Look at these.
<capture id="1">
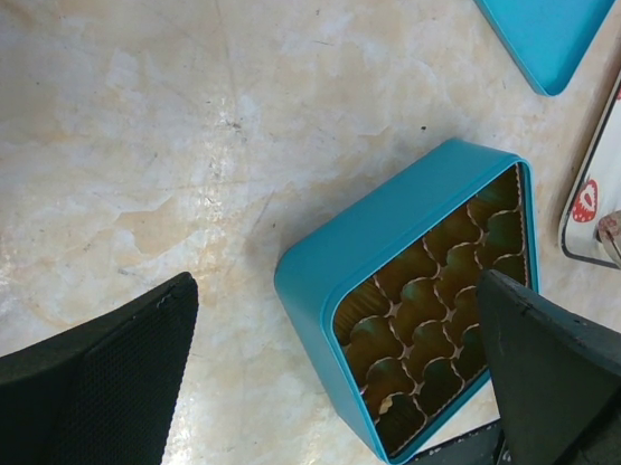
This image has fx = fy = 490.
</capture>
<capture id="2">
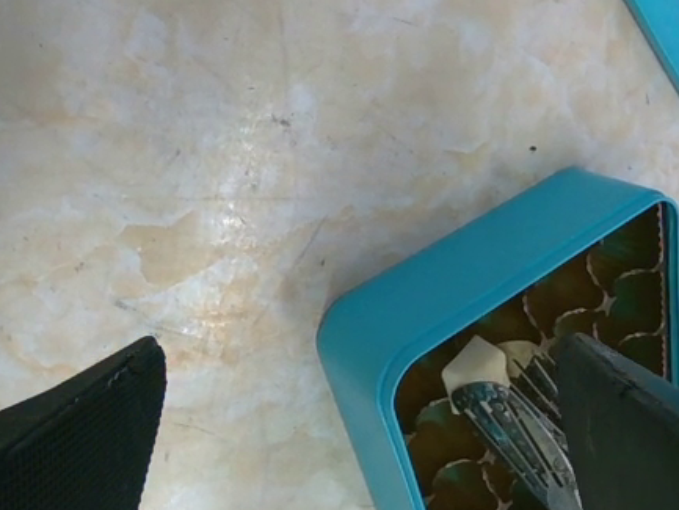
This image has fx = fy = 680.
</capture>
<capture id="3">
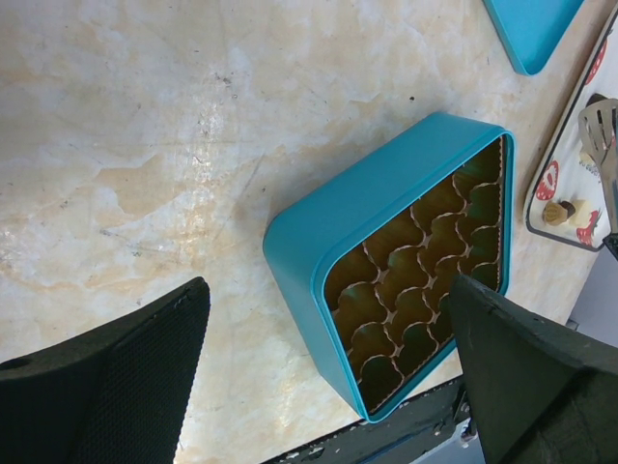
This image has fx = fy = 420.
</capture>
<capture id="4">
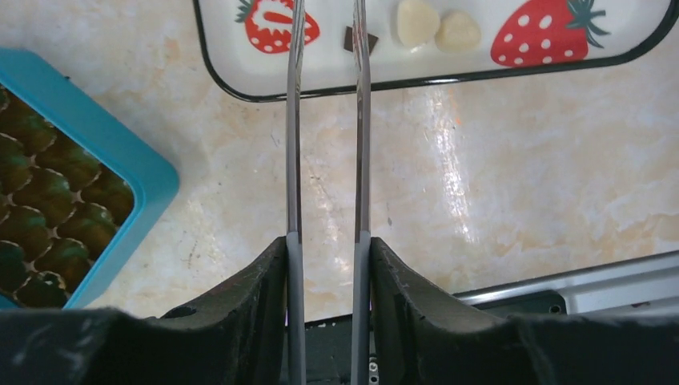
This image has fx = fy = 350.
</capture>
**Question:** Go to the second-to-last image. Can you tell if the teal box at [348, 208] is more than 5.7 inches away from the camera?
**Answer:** Yes

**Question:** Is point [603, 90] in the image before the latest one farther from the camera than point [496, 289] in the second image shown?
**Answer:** Yes

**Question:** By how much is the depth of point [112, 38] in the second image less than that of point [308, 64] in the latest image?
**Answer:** 1.9 inches

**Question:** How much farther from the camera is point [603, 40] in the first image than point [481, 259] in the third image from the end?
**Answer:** 4.5 inches

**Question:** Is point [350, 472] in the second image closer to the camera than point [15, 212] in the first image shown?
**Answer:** No

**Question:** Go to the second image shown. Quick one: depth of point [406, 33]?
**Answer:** 11.4 inches

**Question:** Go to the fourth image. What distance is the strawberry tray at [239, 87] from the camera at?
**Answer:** 11.4 inches

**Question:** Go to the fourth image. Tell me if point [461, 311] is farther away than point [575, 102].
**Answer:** No

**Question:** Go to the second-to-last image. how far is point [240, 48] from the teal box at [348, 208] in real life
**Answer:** 4.1 inches

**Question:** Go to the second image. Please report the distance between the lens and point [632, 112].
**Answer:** 14.9 inches

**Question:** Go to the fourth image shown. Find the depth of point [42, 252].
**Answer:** 11.8 inches

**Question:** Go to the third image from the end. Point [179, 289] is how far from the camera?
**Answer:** 10.9 inches

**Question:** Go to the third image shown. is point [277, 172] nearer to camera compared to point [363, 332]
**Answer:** Yes

